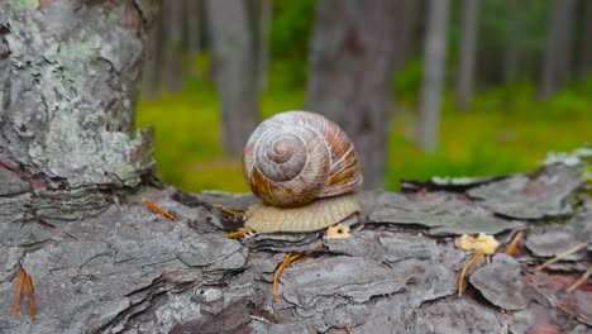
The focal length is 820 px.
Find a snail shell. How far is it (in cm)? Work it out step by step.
Location: (300, 160)
Edges: (243, 158), (357, 161)
Apparent size = √((357 - 243)² + (161 - 158)²) = 114 px
Actual size ≈ 3.7 cm
Depth = focal length · actual size / apparent size = 820 · 3.7 / 114 = 26.6 cm
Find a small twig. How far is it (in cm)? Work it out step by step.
Location: (562, 256)
Edges: (535, 268), (587, 243)
Apparent size = √((587 - 535)² + (268 - 243)²) = 58 px
Actual size ≈ 1.8 cm
Depth = focal length · actual size / apparent size = 820 · 1.8 / 58 = 25.4 cm
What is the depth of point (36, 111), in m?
0.237
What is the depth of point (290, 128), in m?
0.266
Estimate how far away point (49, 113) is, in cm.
23.9
